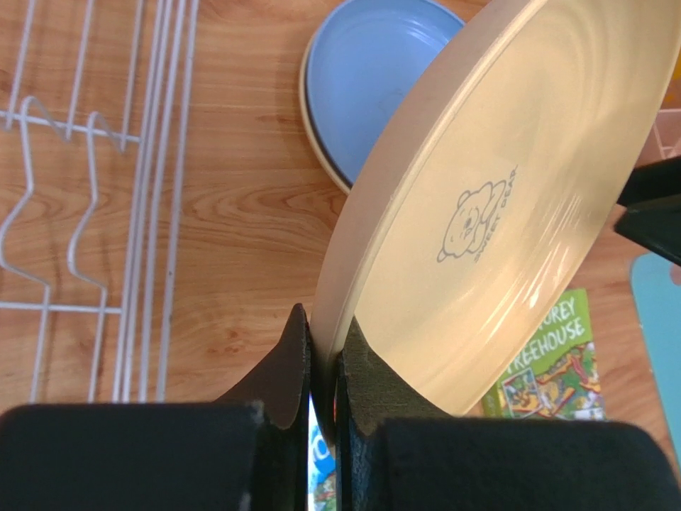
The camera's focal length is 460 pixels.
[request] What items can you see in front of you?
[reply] I can see plates, a white wire rack, books and a light blue flat item on a wooden surface.
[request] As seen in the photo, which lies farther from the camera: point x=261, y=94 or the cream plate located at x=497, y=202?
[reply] point x=261, y=94
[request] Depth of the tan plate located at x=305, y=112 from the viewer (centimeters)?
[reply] 34.8
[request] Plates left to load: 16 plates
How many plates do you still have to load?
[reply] 16 plates
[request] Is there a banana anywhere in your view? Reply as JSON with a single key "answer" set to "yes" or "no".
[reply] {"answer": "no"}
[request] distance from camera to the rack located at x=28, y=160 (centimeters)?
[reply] 28.0
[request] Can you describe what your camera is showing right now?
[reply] My gripper is holding a cream plate with a bear drawing on it above a wooden surface, with a white wire rack, more plates and books around it.
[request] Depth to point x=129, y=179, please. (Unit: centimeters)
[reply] 31.0
